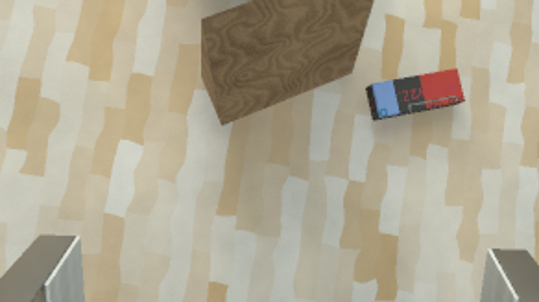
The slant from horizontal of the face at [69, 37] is 0 deg.
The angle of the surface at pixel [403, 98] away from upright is 90 deg.
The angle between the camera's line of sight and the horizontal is 83 deg.
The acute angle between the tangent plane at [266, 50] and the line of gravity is 14 deg.
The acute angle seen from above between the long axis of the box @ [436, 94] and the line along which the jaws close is 14 deg.
